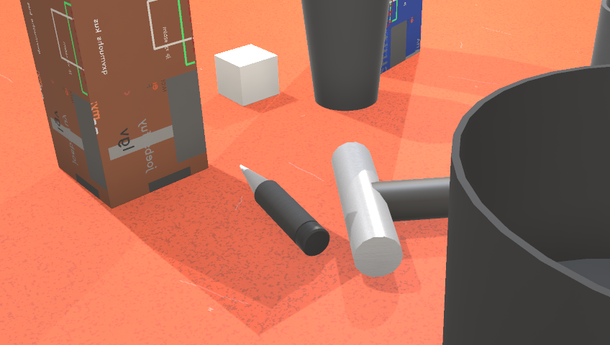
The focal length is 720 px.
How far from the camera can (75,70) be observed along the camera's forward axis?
425mm

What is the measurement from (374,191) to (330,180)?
67mm

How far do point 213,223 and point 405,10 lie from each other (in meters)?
0.31

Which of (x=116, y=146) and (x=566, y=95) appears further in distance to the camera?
(x=116, y=146)

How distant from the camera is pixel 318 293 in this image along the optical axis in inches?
15.03

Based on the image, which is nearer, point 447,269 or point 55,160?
point 447,269

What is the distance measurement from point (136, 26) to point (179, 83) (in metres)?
0.05

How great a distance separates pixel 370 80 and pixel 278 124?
3.24 inches

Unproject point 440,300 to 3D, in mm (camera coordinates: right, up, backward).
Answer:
(70, -67, -373)

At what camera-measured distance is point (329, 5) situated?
20.92 inches

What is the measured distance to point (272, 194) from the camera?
438 mm

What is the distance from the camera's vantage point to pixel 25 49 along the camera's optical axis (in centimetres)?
73.8

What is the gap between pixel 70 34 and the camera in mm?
411

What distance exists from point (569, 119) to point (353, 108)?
248 mm

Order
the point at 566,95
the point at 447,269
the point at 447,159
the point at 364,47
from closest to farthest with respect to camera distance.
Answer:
the point at 447,269 → the point at 566,95 → the point at 447,159 → the point at 364,47

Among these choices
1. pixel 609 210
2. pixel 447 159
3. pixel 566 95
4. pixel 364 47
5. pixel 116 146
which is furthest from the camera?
pixel 364 47

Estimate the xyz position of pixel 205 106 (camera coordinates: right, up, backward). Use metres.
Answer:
(-0.083, 0.055, -0.599)

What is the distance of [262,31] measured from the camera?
76.2 centimetres

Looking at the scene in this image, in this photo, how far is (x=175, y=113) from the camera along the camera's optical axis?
18.48 inches

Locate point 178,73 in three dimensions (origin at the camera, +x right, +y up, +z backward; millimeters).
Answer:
(-81, 63, -460)

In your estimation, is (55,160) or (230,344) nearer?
(230,344)

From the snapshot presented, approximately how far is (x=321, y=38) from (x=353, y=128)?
0.240 feet

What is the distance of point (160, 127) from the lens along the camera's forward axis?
465mm
